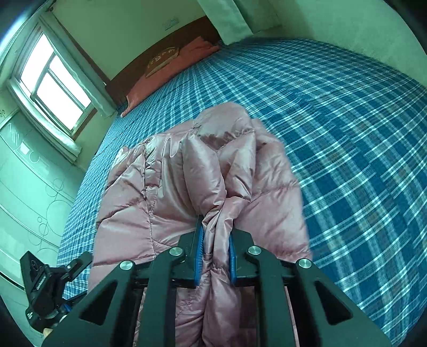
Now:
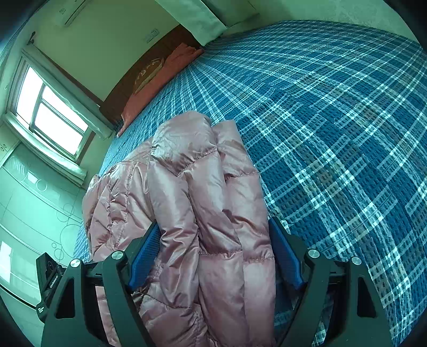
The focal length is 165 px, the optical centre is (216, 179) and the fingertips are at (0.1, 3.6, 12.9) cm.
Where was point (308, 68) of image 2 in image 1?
[325, 88]
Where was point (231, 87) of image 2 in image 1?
[261, 89]
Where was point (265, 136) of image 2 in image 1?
[295, 130]
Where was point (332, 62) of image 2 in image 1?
[343, 88]
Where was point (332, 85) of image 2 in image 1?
[341, 104]
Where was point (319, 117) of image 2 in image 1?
[331, 123]
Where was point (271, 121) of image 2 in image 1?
[298, 120]
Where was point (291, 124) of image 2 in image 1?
[312, 125]
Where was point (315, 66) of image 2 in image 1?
[330, 88]
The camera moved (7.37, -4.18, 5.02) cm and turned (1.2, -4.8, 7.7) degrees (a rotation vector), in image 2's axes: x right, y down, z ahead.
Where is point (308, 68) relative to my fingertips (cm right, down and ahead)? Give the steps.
In image 1: (325, 88)
Lens distortion: too large to triangulate
Estimated depth ≈ 16.5 cm
Right of the camera ≈ 13.0 cm
Down from the camera ≈ -15.6 cm
Offset = (right, down, depth) - fingertips = (13.0, -15.6, 16.5) - (0.1, 3.6, 12.9) = (12.9, -19.2, 3.6) cm
If I closed now, would that point be between the fingertips? no
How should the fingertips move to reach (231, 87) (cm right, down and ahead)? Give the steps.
In image 1: (261, 89)
Lens distortion: too large to triangulate
Estimated depth ≈ 27.5 cm
Right of the camera ≈ 2.8 cm
Down from the camera ≈ -17.4 cm
Offset = (right, down, depth) - fingertips = (2.8, -17.4, 27.5) - (0.1, 3.6, 12.9) = (2.7, -21.0, 14.6) cm
If I closed now, would that point be between the fingertips? no
